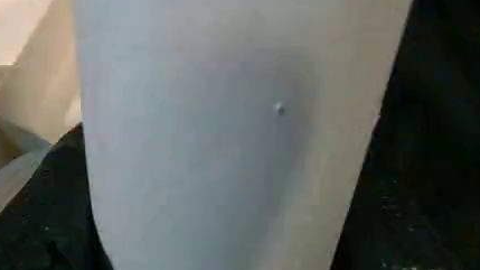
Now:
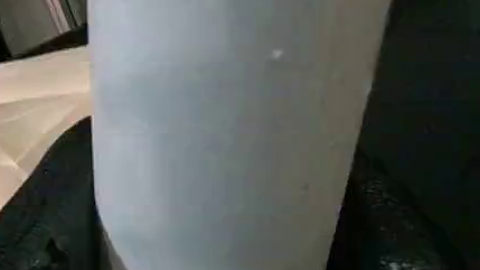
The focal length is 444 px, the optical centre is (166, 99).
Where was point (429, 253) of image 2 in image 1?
on the gripper
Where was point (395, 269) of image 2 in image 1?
on the gripper
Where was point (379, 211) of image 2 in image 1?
on the gripper
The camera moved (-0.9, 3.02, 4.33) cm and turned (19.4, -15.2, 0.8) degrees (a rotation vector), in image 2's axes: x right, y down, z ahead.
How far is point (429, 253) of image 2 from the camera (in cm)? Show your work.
Same point in image 1: it moves with the camera, so can't triangulate
Estimated depth: about 6.1 cm
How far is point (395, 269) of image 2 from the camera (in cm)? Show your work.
Same point in image 1: it moves with the camera, so can't triangulate
Estimated depth: about 6.1 cm
